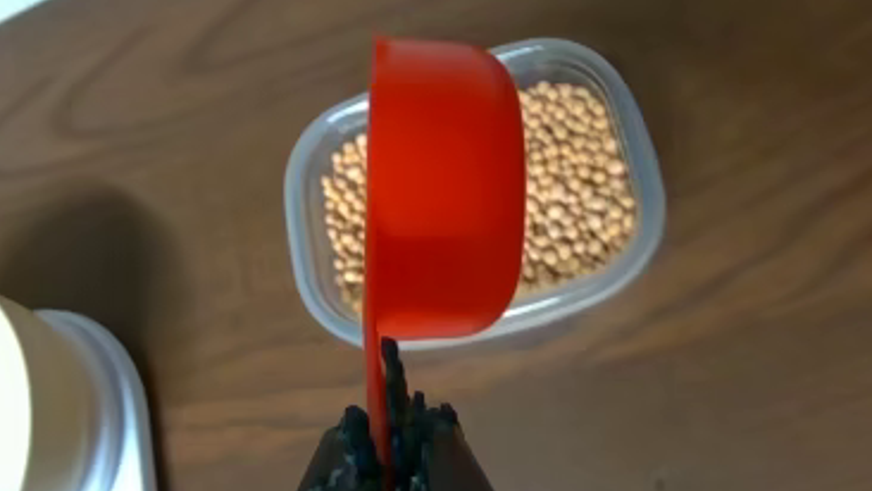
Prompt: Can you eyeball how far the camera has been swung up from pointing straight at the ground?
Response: 21 degrees.

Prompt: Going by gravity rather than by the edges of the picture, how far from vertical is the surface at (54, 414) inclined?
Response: 16 degrees.

